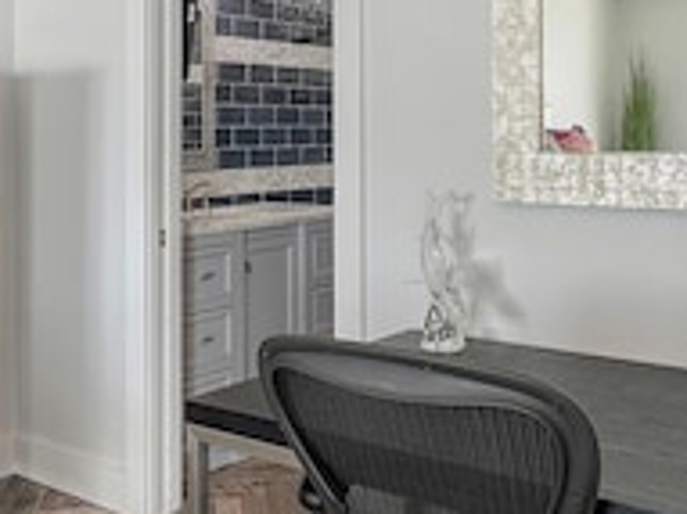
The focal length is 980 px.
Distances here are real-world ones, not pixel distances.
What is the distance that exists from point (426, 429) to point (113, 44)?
214 centimetres

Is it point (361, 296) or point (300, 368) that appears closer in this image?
point (300, 368)

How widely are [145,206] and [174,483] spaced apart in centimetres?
92

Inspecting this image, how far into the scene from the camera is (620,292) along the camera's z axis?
2.16m

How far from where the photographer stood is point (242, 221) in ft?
12.1

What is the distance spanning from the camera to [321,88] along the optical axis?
15.1ft

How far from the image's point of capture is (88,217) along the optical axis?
3.27m

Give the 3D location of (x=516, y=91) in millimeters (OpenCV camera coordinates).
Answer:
(388, -381, 2212)

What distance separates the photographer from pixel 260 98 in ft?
13.8

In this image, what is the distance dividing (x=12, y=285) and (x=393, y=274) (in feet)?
5.46

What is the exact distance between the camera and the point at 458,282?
2.30m

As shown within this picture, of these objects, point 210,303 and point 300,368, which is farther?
point 210,303

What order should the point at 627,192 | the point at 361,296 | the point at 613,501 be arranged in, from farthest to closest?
the point at 361,296
the point at 627,192
the point at 613,501

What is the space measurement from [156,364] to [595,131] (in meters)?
1.67

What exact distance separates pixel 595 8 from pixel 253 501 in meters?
2.11

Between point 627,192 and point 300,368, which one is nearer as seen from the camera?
point 300,368

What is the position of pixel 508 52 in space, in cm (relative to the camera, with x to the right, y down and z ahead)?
(37, -47, 221)

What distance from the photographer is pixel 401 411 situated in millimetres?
1377

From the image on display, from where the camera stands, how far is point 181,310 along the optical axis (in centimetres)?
328

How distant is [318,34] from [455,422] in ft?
11.3

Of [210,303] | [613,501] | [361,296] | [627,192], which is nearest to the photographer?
[613,501]

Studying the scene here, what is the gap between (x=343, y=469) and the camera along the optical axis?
1.55m

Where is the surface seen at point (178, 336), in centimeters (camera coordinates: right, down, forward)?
(-54, 24, 321)
